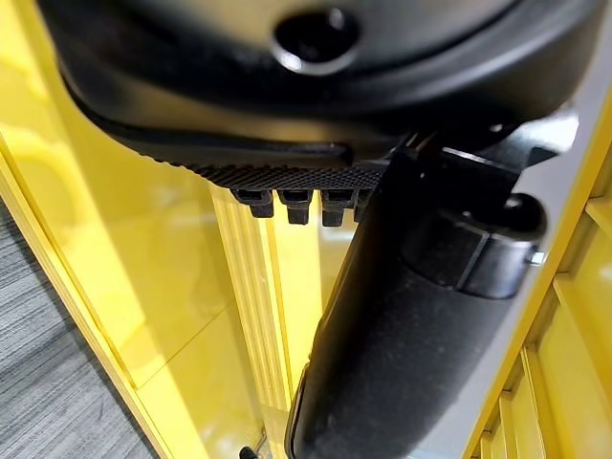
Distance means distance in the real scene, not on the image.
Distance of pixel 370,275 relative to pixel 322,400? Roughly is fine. About 4 centimetres apart.
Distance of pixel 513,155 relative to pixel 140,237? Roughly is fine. About 57 centimetres apart.
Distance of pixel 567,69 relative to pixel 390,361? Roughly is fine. About 6 centimetres apart.
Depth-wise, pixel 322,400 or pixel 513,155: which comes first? That would be pixel 513,155.
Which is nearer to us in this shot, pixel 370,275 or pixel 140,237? The nearer one is pixel 370,275.
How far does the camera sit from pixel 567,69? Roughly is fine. Approximately 4 centimetres.
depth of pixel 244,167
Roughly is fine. 9 centimetres.
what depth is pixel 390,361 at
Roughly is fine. I'd say 7 centimetres.
